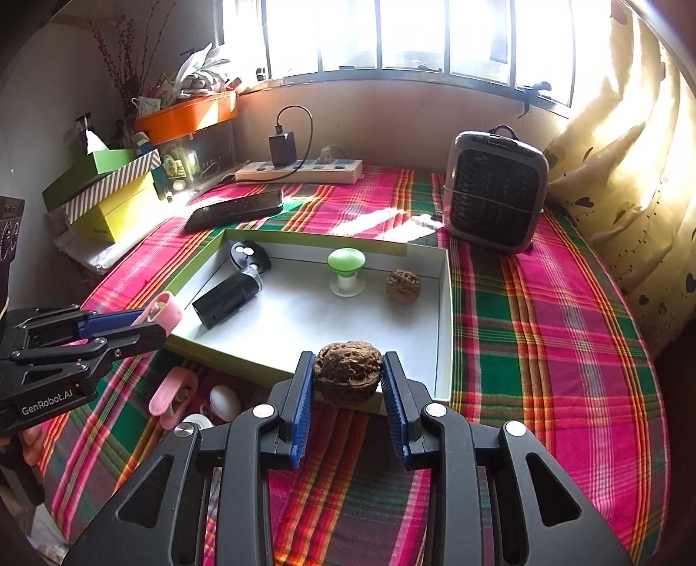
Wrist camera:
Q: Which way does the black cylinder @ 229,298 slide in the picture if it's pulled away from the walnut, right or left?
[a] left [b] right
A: a
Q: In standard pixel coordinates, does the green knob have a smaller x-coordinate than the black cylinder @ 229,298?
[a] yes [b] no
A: b
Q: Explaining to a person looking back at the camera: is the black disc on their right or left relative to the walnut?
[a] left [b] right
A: b
